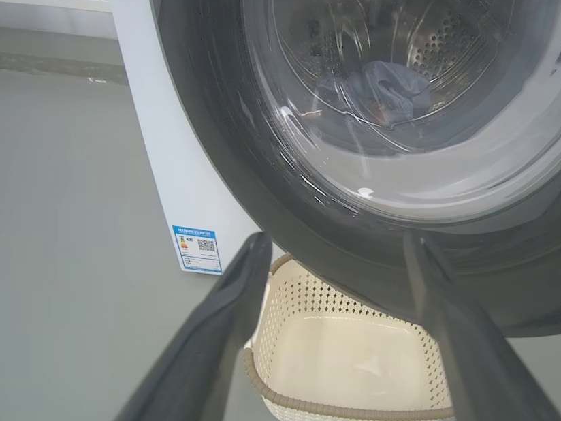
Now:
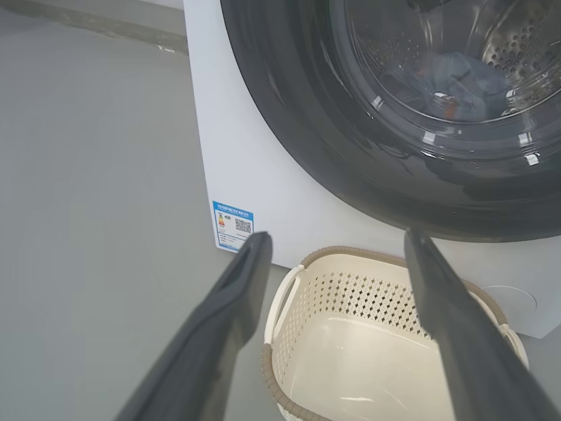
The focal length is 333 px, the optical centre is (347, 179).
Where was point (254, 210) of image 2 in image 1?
[213, 229]
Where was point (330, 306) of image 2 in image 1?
[302, 307]
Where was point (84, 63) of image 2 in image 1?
[10, 106]
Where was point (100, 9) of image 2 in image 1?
[18, 46]
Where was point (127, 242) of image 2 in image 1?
[88, 282]
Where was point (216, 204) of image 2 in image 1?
[175, 228]
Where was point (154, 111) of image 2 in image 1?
[94, 146]
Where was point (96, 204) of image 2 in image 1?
[47, 249]
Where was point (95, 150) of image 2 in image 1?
[37, 195]
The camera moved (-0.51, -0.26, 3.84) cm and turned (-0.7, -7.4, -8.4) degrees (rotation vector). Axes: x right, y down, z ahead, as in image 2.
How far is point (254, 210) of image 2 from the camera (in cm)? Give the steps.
In image 1: (213, 229)
Lens distortion: small
With the camera's turn undone = (213, 229) rotated by (0.7, 7.4, 8.4) degrees = (256, 207)
Shift in y = 207 - 210 = -3 px, too small to triangulate
Estimated depth ~ 48.6 cm
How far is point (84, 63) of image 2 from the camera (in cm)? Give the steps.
In image 1: (10, 106)
Lens distortion: too large to triangulate
Estimated depth ~ 89.7 cm
